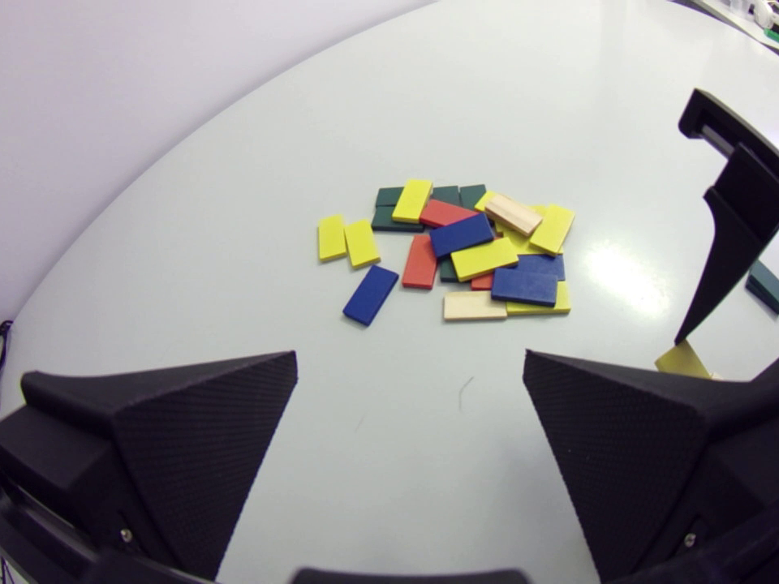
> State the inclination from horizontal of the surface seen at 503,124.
0°.
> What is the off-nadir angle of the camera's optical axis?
33°.
